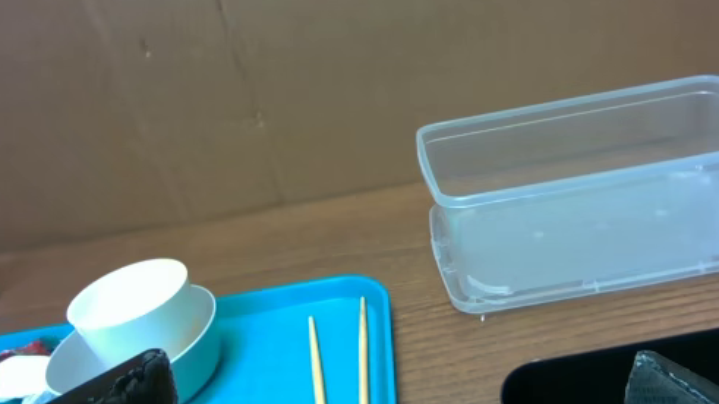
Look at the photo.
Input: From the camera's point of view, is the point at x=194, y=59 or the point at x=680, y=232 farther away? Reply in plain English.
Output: In terms of distance to the camera, between the point at x=680, y=232 and the point at x=194, y=59 the larger belongs to the point at x=194, y=59.
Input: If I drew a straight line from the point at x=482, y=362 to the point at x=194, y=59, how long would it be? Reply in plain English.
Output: The distance from the point at x=482, y=362 to the point at x=194, y=59 is 465 millimetres.
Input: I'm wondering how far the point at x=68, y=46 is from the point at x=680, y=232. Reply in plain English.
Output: The actual distance between the point at x=680, y=232 and the point at x=68, y=46 is close to 657 millimetres.
